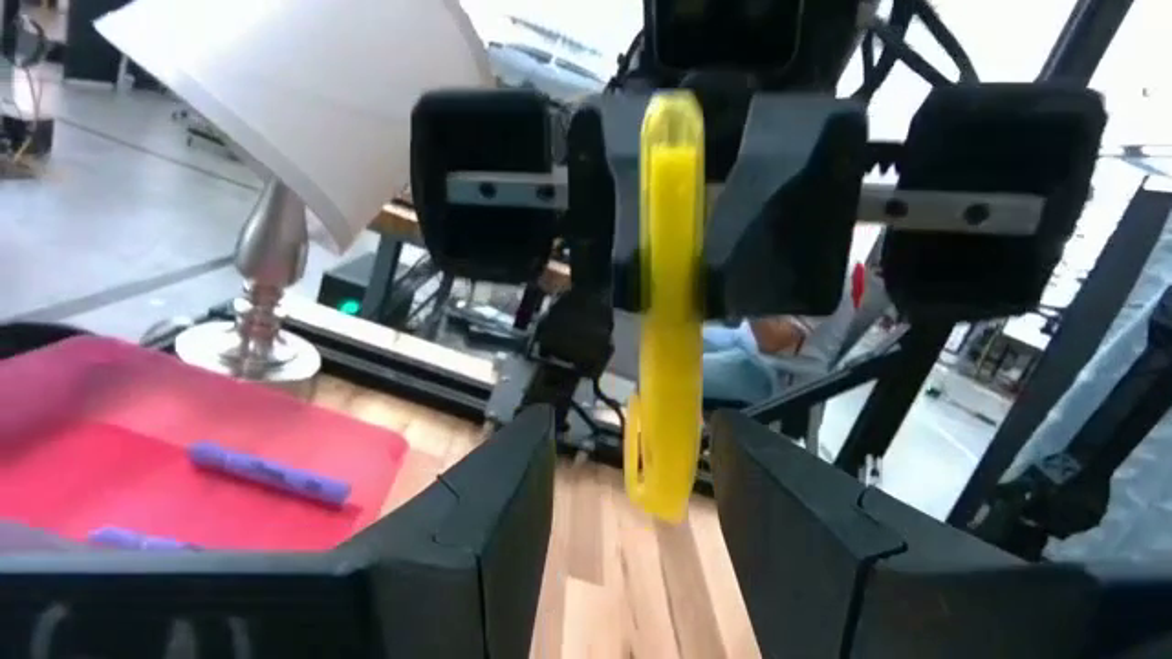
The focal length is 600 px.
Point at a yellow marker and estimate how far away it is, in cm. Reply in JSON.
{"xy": [667, 291], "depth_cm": 10.5}
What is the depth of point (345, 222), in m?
0.436
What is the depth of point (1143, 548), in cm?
178.7
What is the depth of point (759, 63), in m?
0.184
